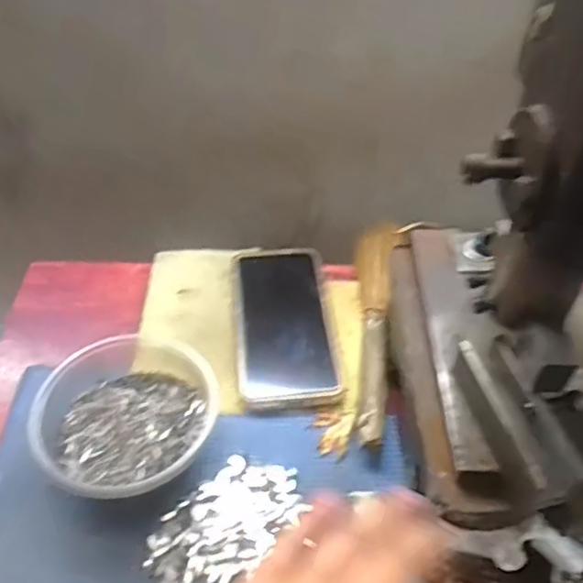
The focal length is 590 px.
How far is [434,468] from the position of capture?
0.333 meters

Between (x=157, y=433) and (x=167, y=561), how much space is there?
0.253 feet

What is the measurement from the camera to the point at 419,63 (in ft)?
1.832

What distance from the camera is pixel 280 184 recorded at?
693 millimetres

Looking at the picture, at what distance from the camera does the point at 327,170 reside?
2.159ft

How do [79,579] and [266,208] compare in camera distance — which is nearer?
[79,579]

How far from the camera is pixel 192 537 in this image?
0.364 metres

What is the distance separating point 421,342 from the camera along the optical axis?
1.265 feet

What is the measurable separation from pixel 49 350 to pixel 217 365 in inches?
5.75

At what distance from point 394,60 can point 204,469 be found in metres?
0.410

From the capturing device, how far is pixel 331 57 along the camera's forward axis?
0.571 meters

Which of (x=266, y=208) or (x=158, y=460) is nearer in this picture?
(x=158, y=460)

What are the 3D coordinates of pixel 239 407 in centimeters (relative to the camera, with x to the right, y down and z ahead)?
(-3.8, 8.4, 43.0)

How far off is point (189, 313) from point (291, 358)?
0.101 m

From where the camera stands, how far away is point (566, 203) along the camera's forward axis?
0.249 metres

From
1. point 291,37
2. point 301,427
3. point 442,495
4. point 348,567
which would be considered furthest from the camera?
point 291,37

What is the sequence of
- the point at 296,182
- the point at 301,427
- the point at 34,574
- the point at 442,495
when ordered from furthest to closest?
the point at 296,182 → the point at 301,427 → the point at 34,574 → the point at 442,495

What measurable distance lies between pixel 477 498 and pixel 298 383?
0.161 meters

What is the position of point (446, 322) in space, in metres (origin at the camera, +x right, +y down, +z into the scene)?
(0.101, 0.020, 0.386)

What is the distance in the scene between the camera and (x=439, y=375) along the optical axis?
35.9 cm

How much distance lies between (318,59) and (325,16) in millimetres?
40

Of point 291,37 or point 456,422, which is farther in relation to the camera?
point 291,37

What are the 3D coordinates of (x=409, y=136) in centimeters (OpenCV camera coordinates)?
(12.1, -16.0, 61.0)
